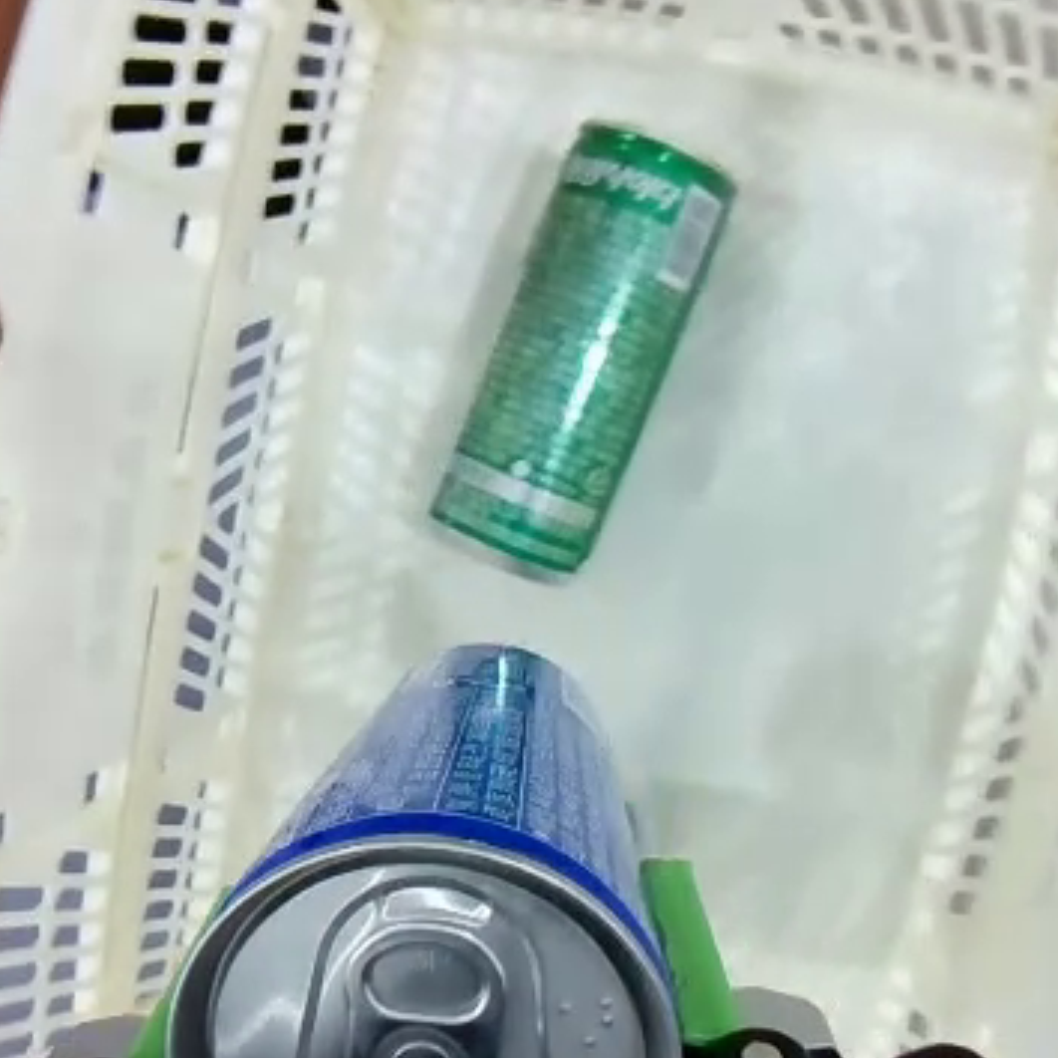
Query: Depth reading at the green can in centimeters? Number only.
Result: 29.4
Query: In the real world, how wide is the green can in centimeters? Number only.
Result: 4.8
